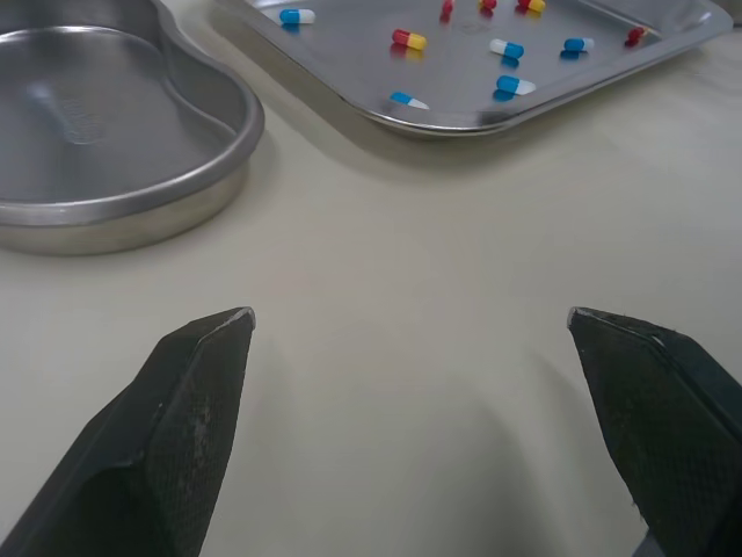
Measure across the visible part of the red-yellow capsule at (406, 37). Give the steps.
Physical size ~ 1.9 cm
Opposite edges: (394, 34), (425, 44)
Size in the image = sqrt((425 - 394)**2 + (44 - 34)**2) = 33 px
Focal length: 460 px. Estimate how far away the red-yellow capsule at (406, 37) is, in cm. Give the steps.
Distance from the camera = focal length * physical size / size in the image = 460 * 1.9 / 33 = 26.5 cm
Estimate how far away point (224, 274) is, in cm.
14.4
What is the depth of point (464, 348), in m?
0.137
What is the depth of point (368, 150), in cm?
19.3
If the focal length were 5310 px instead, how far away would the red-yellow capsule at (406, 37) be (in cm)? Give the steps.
Distance from the camera = focal length * physical size / size in the image = 5310 * 1.9 / 33 = 305.7 cm
